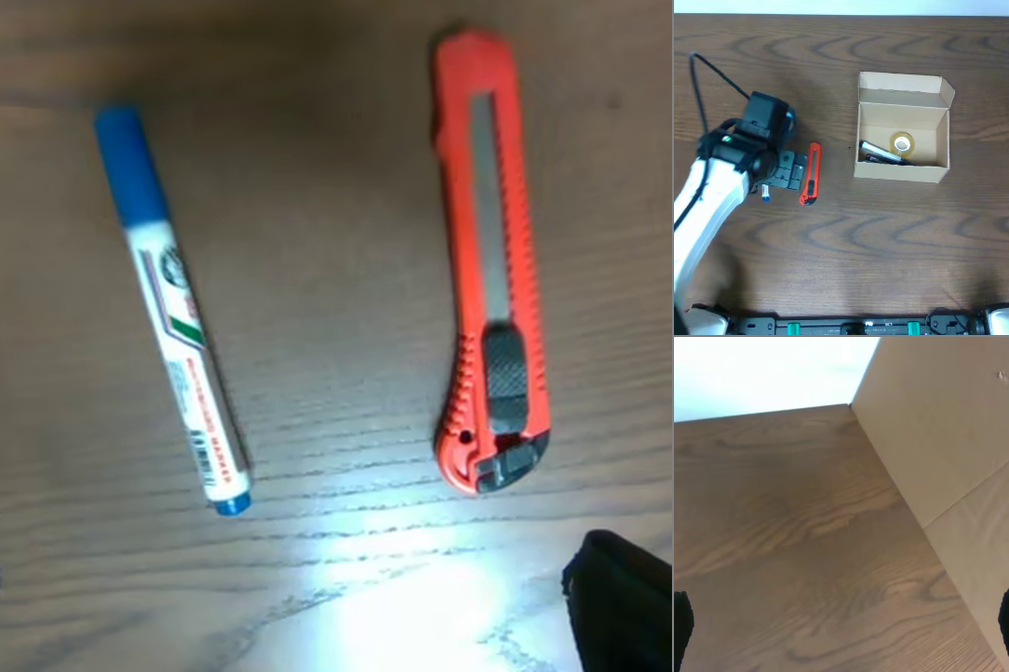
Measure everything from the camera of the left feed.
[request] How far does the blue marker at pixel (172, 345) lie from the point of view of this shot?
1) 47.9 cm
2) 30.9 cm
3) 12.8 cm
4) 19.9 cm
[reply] 4
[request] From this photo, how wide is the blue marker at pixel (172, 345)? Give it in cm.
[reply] 1.6 cm
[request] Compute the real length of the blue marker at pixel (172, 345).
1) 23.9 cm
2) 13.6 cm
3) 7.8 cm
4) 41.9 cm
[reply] 2
